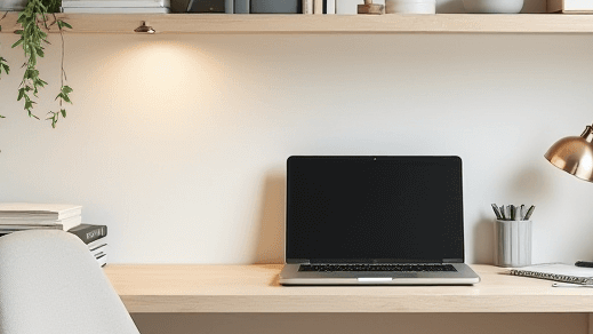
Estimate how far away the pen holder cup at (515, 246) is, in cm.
282.2
